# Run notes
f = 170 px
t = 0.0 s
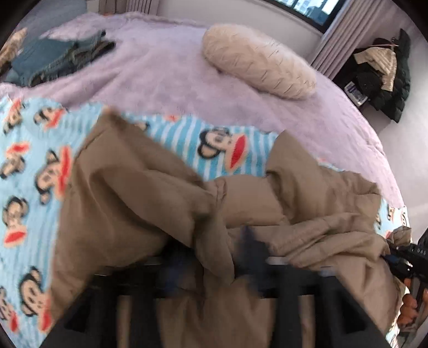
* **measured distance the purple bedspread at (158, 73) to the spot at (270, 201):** 33.9 cm
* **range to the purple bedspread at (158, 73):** 31.1 cm
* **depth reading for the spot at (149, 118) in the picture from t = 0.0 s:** 22.7 cm
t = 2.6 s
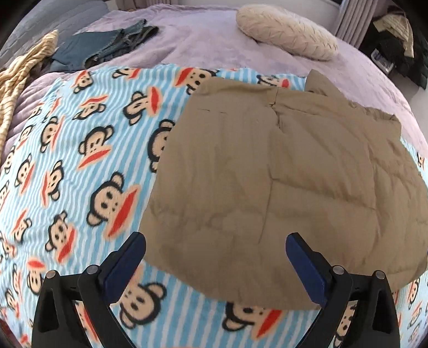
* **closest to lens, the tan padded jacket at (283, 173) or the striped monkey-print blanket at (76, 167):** The tan padded jacket
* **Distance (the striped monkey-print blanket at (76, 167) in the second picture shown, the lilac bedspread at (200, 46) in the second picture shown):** 41.1 cm
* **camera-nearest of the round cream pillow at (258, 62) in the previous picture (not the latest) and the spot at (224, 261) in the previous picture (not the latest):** The spot at (224, 261) in the previous picture (not the latest)
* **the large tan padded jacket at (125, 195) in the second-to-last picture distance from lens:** 7.0 cm
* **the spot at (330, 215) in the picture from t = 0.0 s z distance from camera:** 14.7 cm
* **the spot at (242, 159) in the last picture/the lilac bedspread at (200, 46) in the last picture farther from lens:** The lilac bedspread at (200, 46) in the last picture
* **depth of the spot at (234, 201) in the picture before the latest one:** 14.9 cm
